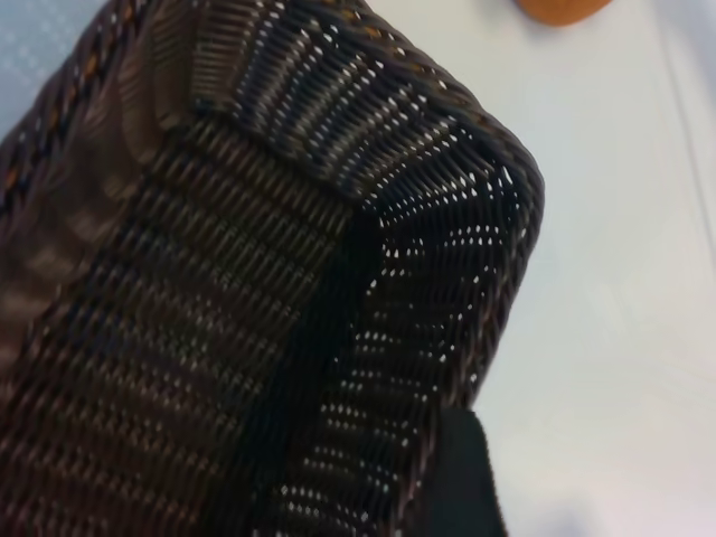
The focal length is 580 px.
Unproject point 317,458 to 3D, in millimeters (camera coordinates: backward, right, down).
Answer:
(-220, -18, 78)

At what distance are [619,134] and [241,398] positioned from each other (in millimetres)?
255

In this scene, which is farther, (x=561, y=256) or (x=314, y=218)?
(x=561, y=256)

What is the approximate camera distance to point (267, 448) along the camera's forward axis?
0.231m

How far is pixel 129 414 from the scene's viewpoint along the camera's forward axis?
20.8 cm

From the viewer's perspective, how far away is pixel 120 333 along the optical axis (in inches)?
8.15

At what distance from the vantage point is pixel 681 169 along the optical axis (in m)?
0.356

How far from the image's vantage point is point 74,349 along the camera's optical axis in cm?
20.0

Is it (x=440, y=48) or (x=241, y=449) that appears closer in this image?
(x=241, y=449)

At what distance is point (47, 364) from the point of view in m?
0.196

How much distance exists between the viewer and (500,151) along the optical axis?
0.192 m

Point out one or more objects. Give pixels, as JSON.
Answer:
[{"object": "basket", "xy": [448, 123]}]

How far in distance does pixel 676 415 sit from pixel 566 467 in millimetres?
87

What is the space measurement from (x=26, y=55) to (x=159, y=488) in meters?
0.159

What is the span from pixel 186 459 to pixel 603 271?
0.777ft

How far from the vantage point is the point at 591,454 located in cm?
32.0

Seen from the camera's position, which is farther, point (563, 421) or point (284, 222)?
point (563, 421)

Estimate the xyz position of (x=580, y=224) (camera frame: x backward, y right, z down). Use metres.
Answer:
(-0.318, 0.118, -0.016)
